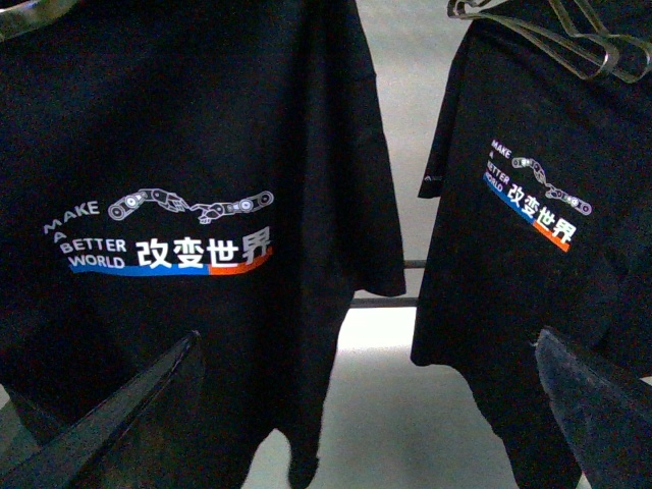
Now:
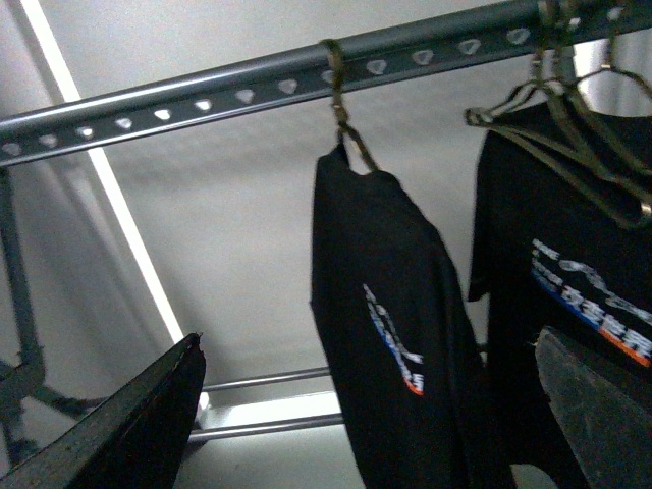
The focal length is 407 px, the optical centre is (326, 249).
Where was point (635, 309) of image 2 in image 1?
[569, 197]
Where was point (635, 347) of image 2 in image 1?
[561, 235]
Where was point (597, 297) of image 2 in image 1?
[537, 191]
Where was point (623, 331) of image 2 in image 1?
[554, 221]
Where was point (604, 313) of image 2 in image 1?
[540, 205]
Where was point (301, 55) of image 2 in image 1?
out of view
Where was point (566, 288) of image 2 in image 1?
[513, 186]
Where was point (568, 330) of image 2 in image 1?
[506, 228]
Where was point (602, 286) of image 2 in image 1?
[544, 180]
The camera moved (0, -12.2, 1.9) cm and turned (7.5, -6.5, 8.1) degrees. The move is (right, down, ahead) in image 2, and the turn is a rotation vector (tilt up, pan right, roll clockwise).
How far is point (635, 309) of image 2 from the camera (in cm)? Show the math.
In image 1: (569, 197)
Lens distortion: small
Corrected for the turn = (569, 197) rotated by (-7.5, 6.5, -8.1) degrees = (625, 209)
Disparity in y = 209 - 309 = -100 px
Pixels from centre = 209 - 249 = -40 px
Depth = (focal length * move down - pixels from centre * move ahead) / disparity = (407 * (-12.2) - (-40) * 1.9) / (-100) = (-4965.4 - (-76)) / (-100) = -4889.4 / (-100) = 48.9 cm
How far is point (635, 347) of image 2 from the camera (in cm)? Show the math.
In image 1: (561, 235)
Lens distortion: small
Corrected for the turn = (561, 235) rotated by (-7.5, 6.5, -8.1) degrees = (626, 250)
Disparity in y = 250 - 347 = -97 px
Pixels from centre = 250 - 249 = 1 px
Depth = (focal length * move down - pixels from centre * move ahead) / disparity = (407 * (-12.2) - 1 * 1.9) / (-97) = (-4965.4 - 1.9) / (-97) = -4967.3 / (-97) = 51.2 cm
